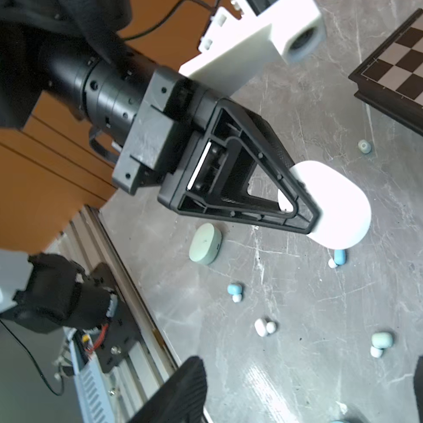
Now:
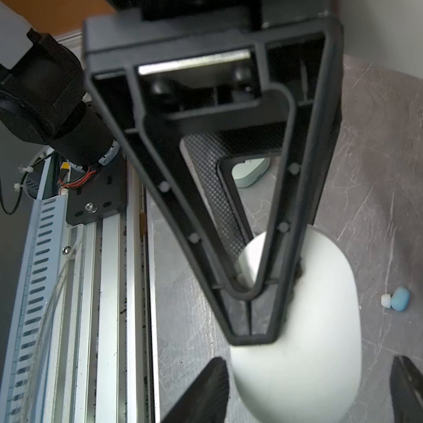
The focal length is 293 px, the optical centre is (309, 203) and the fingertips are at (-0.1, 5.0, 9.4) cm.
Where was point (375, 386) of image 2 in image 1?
[353, 320]
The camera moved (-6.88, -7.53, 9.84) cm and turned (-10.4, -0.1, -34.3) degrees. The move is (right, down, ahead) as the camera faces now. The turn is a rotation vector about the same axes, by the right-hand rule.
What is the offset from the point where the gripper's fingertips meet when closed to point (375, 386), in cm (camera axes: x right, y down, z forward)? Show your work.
Same point in image 1: (353, 320)
Lens distortion: small
Corrected for the turn = (353, 320) rotated by (10.4, 0.1, 34.3) degrees = (296, 269)
Disparity in y = 269 - 386 = -117 px
Pixels from centre = 269 - 203 = 66 px
Depth = (focal length × move down - pixels from centre × move ahead) / disparity = (293 × (-7.53) - 66 × 9.84) / (-117) = (-2206.29 - 649.44) / (-117) = -2855.73 / (-117) = 24.4 cm
Right of the camera ≈ 5.5 cm
Down from the camera ≈ 14.3 cm
Offset = (right, down, depth) - fingertips = (5.5, 14.3, 24.4) - (-0.1, 5.0, 9.4) = (5.6, 9.3, 15.0) cm
Between the fingers? no
